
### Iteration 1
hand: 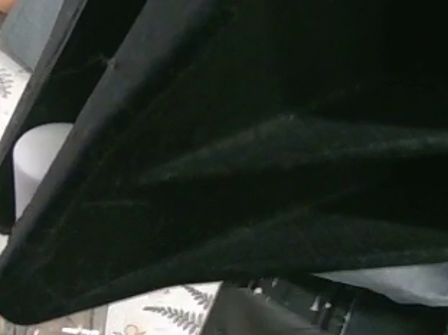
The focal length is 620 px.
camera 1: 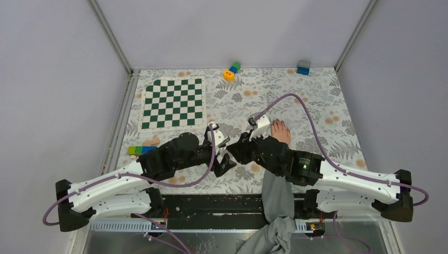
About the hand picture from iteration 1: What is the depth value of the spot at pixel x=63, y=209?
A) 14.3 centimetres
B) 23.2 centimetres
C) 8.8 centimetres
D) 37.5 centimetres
C)
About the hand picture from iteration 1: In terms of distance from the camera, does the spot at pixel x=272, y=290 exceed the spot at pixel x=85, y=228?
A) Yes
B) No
A)

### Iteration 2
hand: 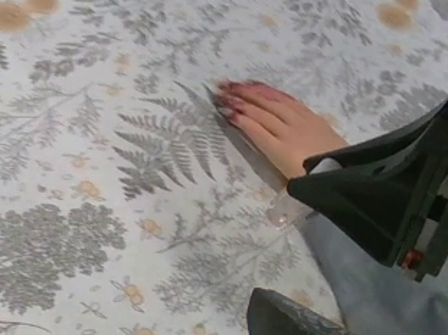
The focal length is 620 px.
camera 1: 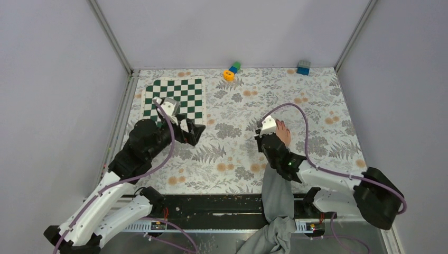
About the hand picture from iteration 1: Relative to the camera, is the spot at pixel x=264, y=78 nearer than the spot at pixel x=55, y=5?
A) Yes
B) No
A)
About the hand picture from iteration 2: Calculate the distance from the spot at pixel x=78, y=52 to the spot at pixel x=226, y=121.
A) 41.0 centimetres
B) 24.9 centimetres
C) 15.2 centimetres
C)
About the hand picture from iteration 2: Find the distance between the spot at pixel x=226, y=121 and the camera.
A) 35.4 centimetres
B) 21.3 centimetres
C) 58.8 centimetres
C)
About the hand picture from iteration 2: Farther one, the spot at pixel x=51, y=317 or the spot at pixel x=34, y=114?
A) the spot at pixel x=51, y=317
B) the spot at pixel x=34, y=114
B)
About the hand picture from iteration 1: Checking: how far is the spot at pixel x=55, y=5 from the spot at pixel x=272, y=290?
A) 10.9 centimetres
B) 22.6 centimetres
B)
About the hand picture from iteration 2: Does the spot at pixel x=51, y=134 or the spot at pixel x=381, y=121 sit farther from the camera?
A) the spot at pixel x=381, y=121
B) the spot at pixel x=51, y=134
A)
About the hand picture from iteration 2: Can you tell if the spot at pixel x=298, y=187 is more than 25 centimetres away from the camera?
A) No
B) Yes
B)
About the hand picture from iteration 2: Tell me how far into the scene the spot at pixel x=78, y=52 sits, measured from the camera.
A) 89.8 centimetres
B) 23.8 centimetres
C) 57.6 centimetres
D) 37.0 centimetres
C)
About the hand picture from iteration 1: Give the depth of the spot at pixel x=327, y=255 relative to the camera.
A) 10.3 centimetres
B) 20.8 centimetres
A)
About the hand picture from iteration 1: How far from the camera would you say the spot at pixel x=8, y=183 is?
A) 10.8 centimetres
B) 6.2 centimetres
A)
